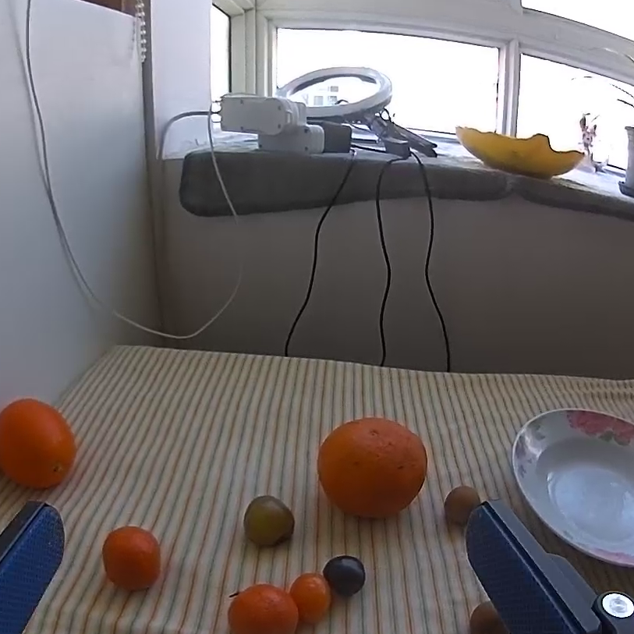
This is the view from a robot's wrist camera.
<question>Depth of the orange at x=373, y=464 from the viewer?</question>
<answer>roughly 28 cm</answer>
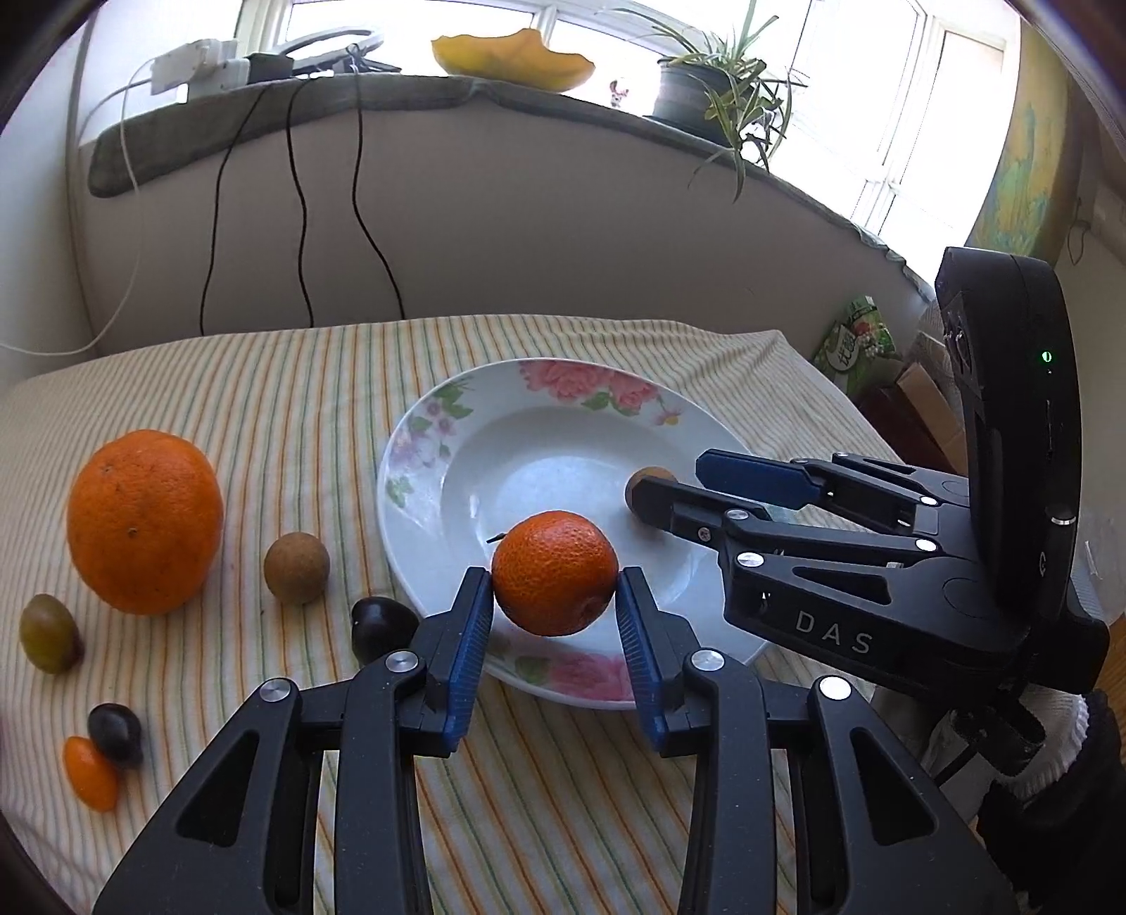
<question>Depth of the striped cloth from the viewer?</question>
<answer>roughly 11 cm</answer>
